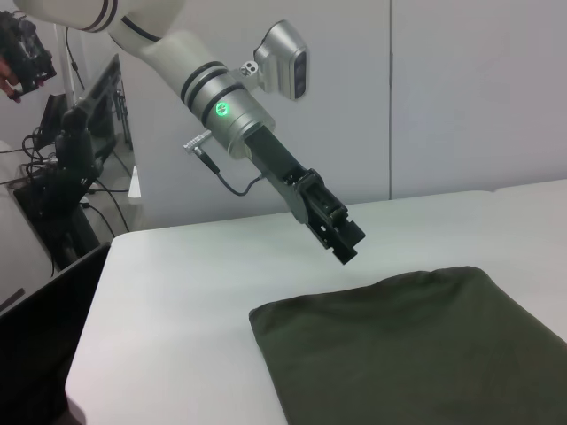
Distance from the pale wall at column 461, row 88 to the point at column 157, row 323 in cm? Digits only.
57.3
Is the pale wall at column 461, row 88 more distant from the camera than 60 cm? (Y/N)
Y
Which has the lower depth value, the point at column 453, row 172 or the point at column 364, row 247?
point at column 364, row 247
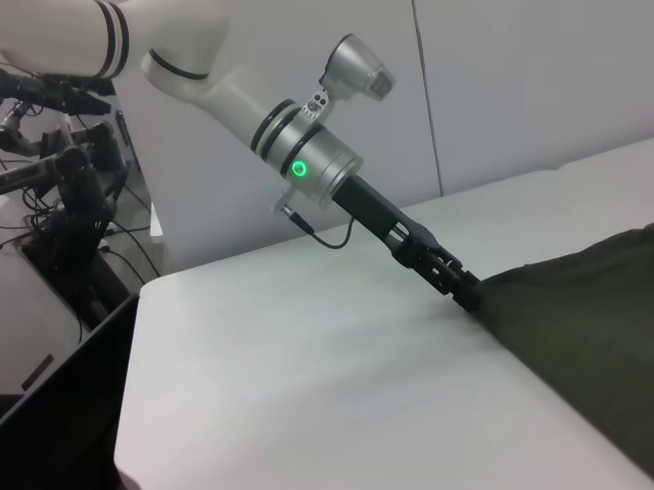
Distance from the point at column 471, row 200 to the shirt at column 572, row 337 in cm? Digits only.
39.0
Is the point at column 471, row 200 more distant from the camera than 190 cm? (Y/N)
N
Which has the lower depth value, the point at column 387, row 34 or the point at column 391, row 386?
point at column 391, row 386
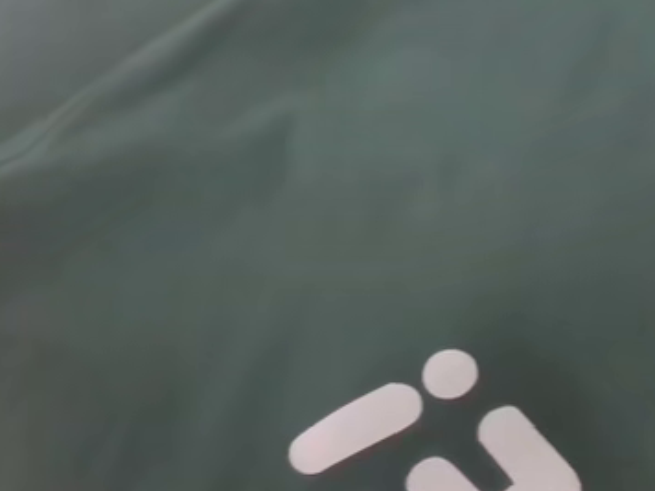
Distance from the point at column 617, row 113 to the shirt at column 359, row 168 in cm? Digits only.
7.5
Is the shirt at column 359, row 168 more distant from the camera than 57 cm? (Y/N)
N
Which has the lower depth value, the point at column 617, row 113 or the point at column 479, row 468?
point at column 479, row 468
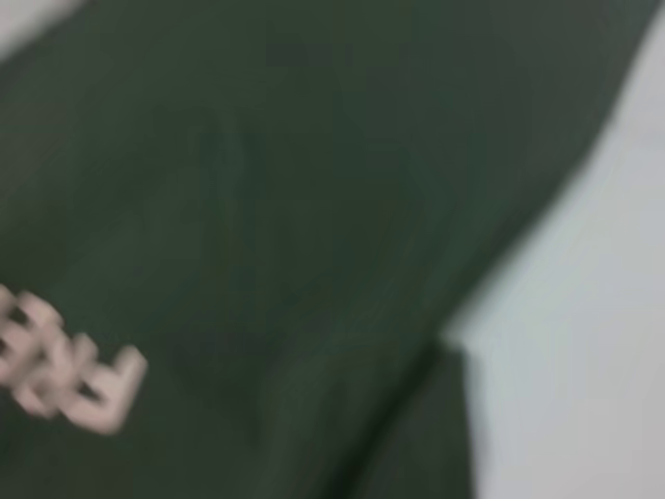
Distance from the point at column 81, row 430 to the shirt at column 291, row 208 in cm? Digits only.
18.1
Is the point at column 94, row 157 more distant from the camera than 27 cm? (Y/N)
Y
